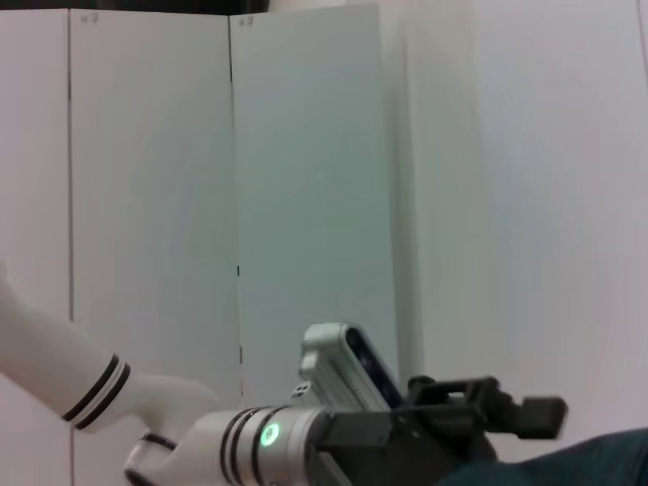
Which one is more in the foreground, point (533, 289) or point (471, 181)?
Point (533, 289)
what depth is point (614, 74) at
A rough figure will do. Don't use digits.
Sixty-nine centimetres
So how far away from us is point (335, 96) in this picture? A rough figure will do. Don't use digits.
One hundred forty-eight centimetres
